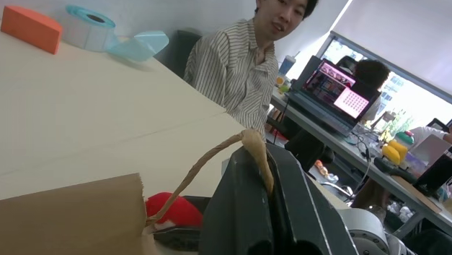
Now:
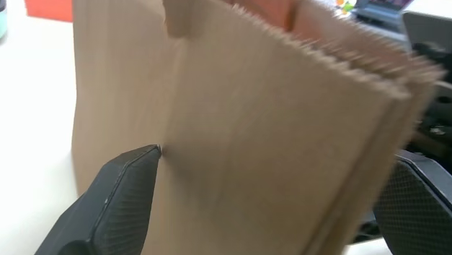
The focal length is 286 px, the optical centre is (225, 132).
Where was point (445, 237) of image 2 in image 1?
out of view
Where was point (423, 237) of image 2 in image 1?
out of view
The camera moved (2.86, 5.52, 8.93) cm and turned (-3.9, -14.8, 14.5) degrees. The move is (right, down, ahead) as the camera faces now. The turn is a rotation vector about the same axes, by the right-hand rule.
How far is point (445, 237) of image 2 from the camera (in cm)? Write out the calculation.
Same point in image 1: out of view, so can't triangulate
Depth by eye: about 6.4 cm
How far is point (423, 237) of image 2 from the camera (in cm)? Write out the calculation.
Same point in image 1: out of view, so can't triangulate
Depth by eye: about 7.0 cm
